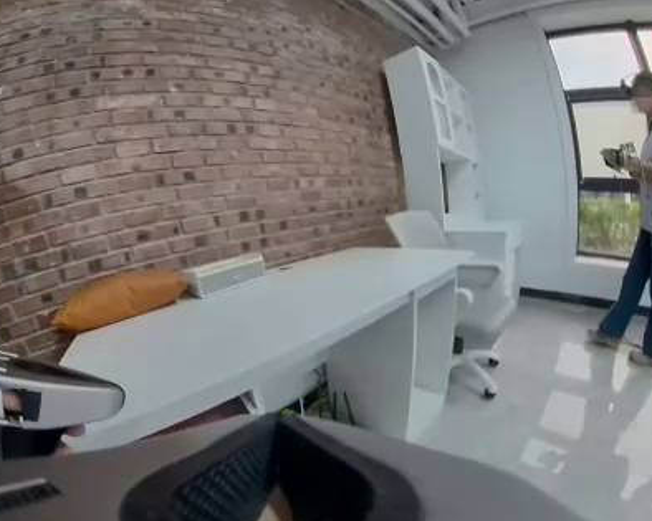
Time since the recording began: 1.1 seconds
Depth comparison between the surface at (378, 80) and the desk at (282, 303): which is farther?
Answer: the surface at (378, 80)
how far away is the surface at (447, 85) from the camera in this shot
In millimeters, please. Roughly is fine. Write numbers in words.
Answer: one thousand six hundred forty-nine millimetres
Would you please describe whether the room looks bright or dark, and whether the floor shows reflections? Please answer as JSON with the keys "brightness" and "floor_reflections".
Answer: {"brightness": "bright", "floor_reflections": true}
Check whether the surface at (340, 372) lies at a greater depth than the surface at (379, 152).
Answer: no
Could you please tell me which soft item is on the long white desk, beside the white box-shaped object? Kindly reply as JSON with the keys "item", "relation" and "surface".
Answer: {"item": "orange cushion", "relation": "on", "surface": "long white desk"}
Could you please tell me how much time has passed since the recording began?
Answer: 1.1 seconds have passed since the recording began.
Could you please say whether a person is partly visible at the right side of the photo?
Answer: Yes, a person is partly visible at the right side of the photo.
